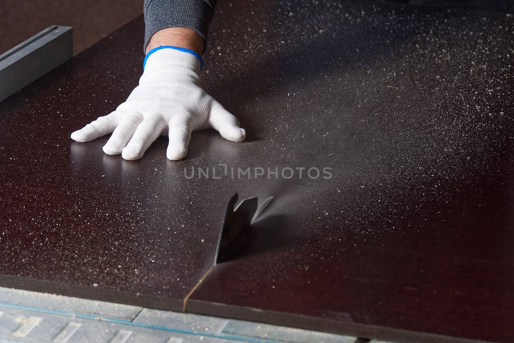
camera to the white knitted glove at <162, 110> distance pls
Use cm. ~97.6 centimeters
